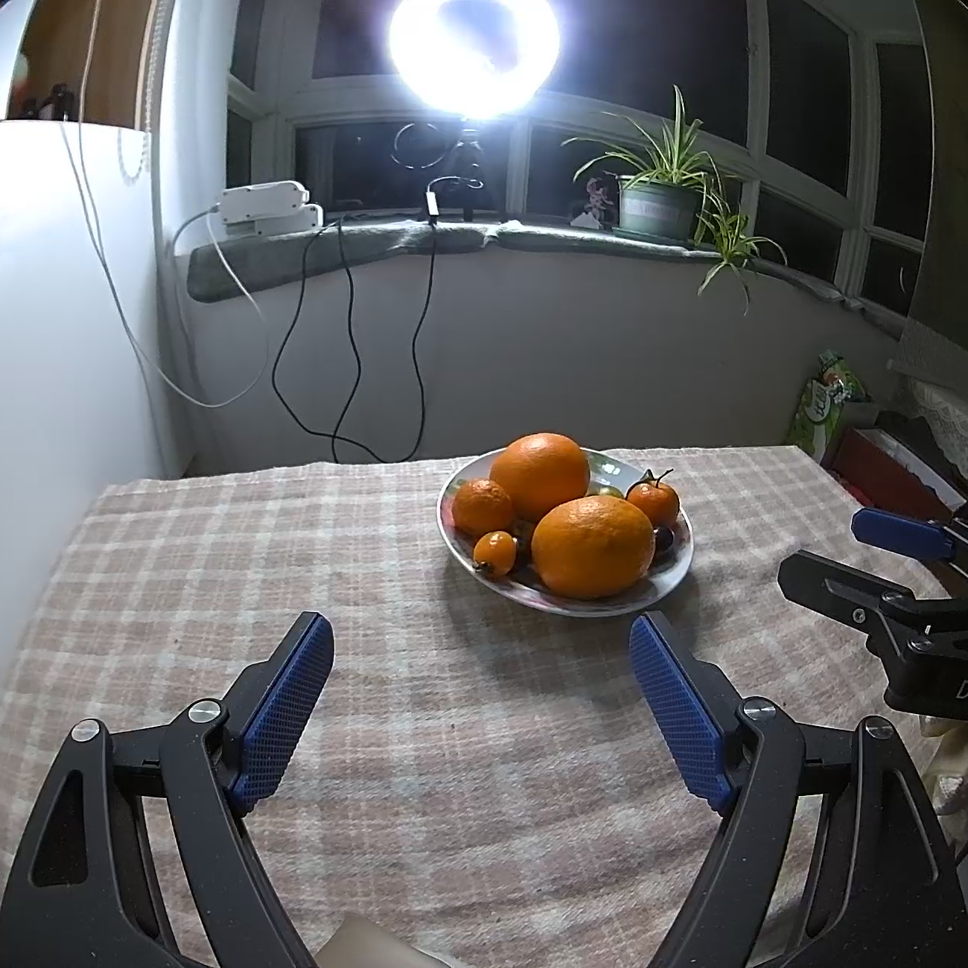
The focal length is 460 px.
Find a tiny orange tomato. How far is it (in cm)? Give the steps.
Pixel: (495, 552)
Edges: (483, 572), (510, 533)
Size in the image = √((510 − 483)² + (572 − 533)²) = 47 px
True size ≈ 2.8 cm
Depth = focal length × true size / size in the image = 460 × 2.8 / 47 = 27.4 cm
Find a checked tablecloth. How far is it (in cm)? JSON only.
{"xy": [208, 567], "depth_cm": 28.8}
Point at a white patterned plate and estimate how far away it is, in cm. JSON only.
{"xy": [679, 563], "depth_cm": 27.7}
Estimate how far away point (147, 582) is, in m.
0.266
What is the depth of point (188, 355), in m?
0.554
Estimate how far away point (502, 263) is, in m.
0.576
